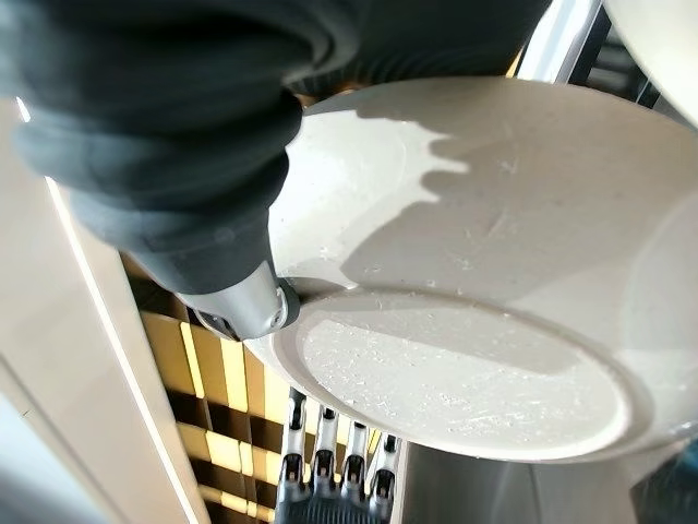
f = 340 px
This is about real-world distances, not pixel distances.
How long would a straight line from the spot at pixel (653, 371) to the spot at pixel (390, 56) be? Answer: 4.1 inches
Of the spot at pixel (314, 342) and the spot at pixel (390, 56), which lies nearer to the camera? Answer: the spot at pixel (390, 56)
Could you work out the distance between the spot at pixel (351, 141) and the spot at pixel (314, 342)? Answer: 3.3 inches
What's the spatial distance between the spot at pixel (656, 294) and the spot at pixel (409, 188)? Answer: 2.5 inches
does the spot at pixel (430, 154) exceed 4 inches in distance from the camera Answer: no
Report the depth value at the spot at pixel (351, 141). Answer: 3.6 inches
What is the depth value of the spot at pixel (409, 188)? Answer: 3.5 inches
